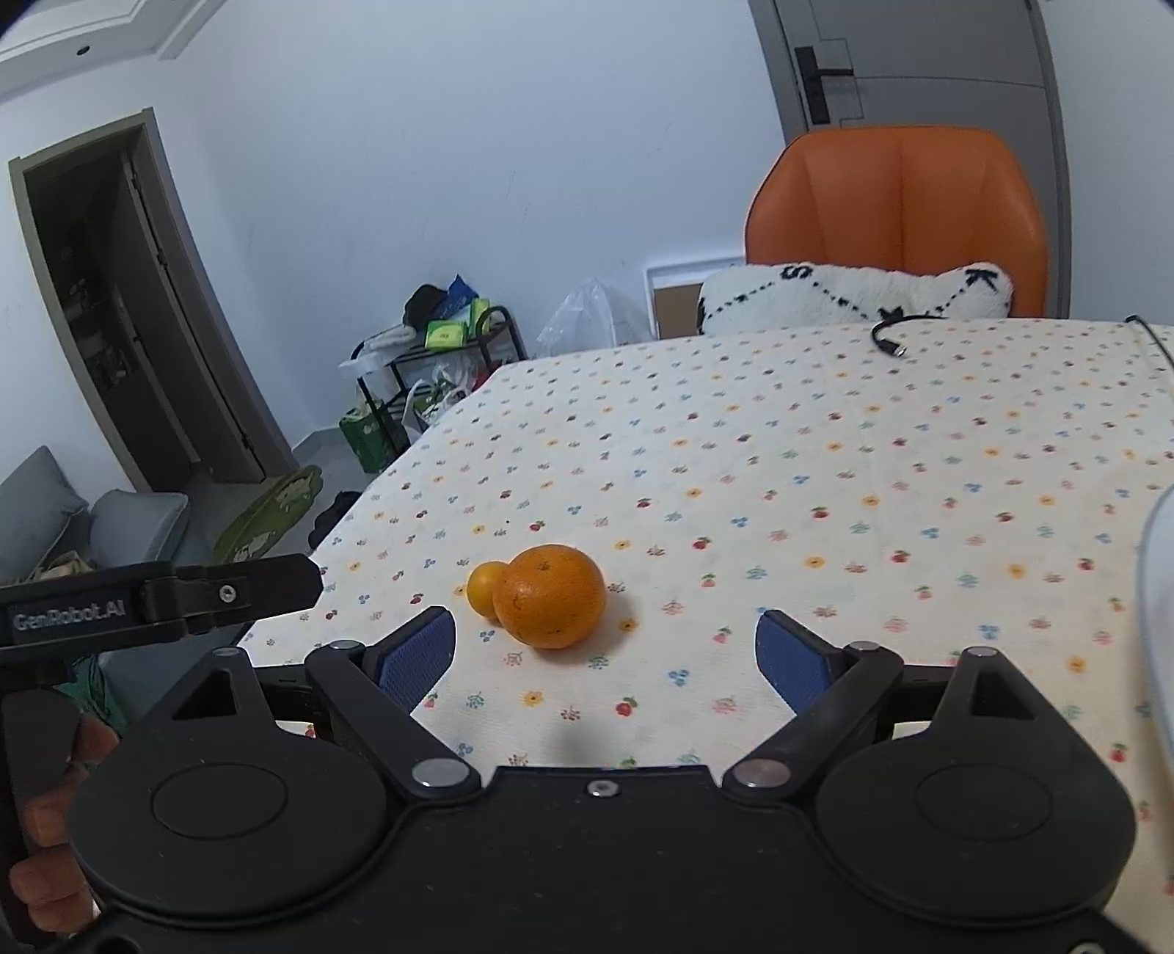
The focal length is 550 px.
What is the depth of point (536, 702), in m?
0.20
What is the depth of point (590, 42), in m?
1.22
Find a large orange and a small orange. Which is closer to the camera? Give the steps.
Large orange: at (550, 595), depth: about 19.8 cm
Small orange: at (483, 584), depth: about 22.9 cm
Compare the depths: 19.8 < 22.9
Closer to the camera: large orange
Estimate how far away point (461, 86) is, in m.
1.38
